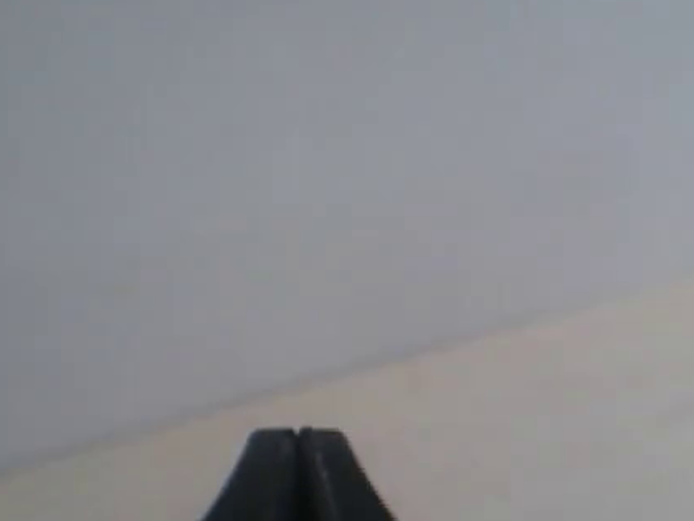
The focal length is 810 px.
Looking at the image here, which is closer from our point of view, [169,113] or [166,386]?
[169,113]

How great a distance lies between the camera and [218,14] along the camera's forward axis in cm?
46.7

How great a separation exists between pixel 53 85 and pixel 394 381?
0.39 metres

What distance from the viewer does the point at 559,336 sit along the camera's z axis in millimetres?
771

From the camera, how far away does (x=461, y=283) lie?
66.9 cm

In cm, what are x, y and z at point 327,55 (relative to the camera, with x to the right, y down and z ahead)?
(-1.2, -12.9, 51.4)

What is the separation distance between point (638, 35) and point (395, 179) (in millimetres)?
210

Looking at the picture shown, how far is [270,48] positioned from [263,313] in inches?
7.73

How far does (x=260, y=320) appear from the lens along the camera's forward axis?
23.55 inches

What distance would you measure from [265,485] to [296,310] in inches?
20.22

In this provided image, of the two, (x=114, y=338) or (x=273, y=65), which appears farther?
(x=114, y=338)

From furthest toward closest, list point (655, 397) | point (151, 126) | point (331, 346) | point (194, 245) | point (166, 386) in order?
point (655, 397) → point (331, 346) → point (166, 386) → point (194, 245) → point (151, 126)

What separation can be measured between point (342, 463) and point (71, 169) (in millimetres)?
415

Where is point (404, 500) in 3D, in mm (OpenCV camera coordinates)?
(41, 173, 590)

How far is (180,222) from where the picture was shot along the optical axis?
0.53 meters

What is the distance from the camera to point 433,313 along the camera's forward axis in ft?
2.20

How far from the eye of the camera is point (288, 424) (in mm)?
661

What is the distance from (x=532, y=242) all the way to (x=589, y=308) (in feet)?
0.42

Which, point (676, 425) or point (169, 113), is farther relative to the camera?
point (676, 425)

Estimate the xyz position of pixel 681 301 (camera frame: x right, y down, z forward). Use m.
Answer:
(0.324, 0.041, 0.819)

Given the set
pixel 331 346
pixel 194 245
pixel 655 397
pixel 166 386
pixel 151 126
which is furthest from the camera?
pixel 655 397

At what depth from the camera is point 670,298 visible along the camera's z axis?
81.9 centimetres

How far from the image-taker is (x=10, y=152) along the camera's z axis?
45.5 centimetres
